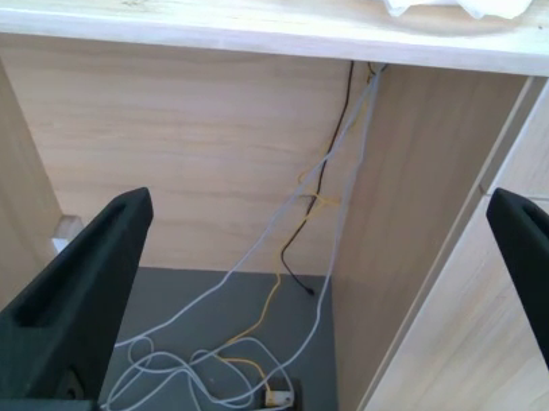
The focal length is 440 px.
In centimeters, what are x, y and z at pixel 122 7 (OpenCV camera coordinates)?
(-11.7, -15.2, 35.6)

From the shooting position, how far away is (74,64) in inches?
36.96

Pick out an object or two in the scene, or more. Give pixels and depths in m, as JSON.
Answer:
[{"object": "small plug", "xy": [281, 399], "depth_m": 1.133}, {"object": "light wooden tabletop", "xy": [170, 8], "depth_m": 0.359}, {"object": "dark floor", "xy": [184, 311], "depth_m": 1.297}]

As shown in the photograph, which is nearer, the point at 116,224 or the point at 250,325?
the point at 116,224

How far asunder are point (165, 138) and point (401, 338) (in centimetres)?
68.2

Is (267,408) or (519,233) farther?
(267,408)

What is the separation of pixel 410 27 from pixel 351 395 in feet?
2.828

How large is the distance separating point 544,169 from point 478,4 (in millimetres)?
175

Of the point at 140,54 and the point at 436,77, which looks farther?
the point at 140,54

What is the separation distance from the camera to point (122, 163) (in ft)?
3.657

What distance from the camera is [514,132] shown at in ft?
1.364

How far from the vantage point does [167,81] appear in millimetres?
951

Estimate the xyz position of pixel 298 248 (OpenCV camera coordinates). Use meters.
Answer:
(0.071, 0.126, 1.289)

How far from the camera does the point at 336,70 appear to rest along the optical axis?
912 mm

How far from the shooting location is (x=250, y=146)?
105.2 centimetres

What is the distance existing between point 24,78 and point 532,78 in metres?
0.956

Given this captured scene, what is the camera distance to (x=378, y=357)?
0.801 m

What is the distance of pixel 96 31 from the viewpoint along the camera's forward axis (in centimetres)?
33.8
